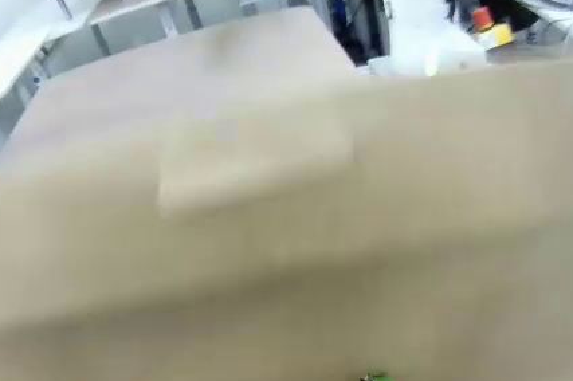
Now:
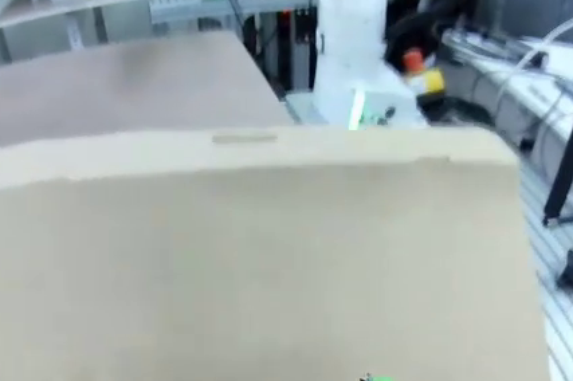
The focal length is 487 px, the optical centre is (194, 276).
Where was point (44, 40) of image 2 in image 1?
[140, 31]
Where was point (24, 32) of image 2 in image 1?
[119, 26]
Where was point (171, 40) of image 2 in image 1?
[254, 21]
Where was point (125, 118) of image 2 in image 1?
[218, 94]
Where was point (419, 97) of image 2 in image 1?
[489, 50]
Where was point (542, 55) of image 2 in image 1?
out of view
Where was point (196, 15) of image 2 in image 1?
out of view
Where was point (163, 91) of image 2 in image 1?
[250, 68]
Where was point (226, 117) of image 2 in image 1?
[306, 85]
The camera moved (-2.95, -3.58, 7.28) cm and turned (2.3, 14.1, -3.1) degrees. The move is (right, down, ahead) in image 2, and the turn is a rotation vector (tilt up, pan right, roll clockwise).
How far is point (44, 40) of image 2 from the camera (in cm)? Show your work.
Same point in image 1: (140, 31)
Lens distortion: too large to triangulate
Depth: about 215.7 cm
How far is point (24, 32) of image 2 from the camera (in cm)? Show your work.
Same point in image 1: (119, 26)
Lens distortion: too large to triangulate
Depth: about 210.2 cm
